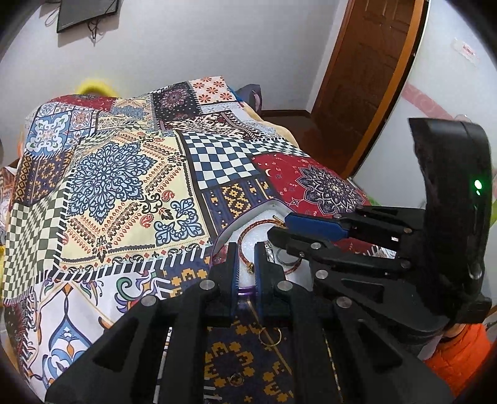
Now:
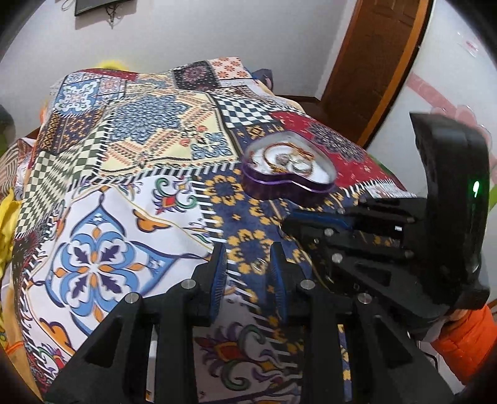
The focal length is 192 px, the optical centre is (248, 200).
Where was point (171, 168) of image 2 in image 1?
[132, 261]
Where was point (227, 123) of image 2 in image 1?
[200, 183]
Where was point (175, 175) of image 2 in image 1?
[137, 270]
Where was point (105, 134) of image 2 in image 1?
[64, 202]
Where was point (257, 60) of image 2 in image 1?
[245, 75]
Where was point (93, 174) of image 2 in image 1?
[55, 267]
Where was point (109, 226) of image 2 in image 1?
[79, 344]
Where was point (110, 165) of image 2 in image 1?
[71, 251]
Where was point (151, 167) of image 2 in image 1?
[110, 262]
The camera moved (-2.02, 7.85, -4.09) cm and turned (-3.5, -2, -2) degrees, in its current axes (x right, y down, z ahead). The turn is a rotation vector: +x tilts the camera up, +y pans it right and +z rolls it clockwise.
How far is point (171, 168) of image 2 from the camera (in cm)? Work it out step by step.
In image 1: (132, 261)
Lens distortion: too large to triangulate
Depth by eye ≈ 19.4 cm
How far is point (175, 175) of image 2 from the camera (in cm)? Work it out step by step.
In image 1: (137, 270)
Lens distortion: too large to triangulate
Depth by eye ≈ 19.2 cm
